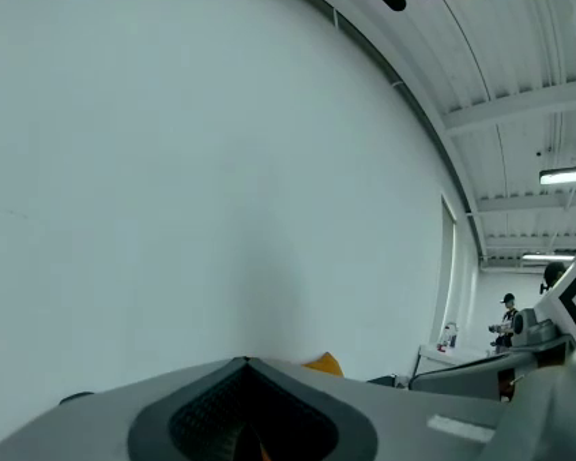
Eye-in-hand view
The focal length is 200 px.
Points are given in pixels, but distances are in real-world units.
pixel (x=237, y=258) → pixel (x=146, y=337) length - 30.2 cm
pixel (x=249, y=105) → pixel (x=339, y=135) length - 42.7 cm
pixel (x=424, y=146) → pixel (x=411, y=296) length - 128.7 cm
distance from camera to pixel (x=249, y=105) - 61.8 cm
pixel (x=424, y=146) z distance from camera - 167.0 cm
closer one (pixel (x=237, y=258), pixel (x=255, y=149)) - pixel (x=237, y=258)
